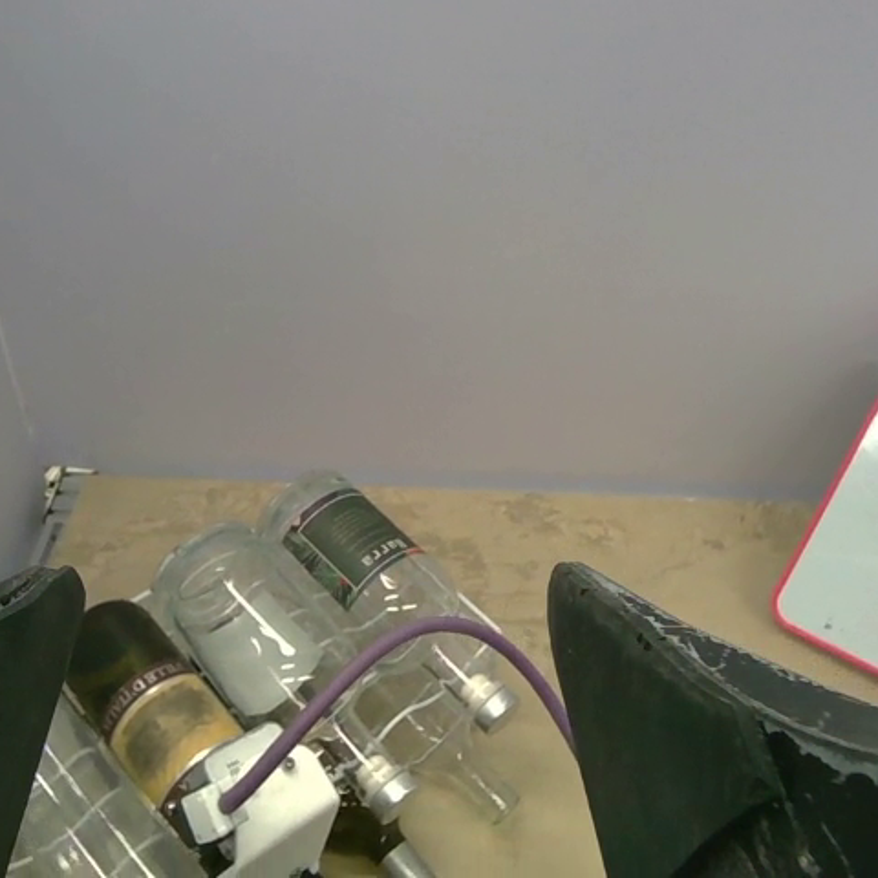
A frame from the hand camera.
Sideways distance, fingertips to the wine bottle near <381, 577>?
1.1 in right
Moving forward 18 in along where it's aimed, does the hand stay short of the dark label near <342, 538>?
no
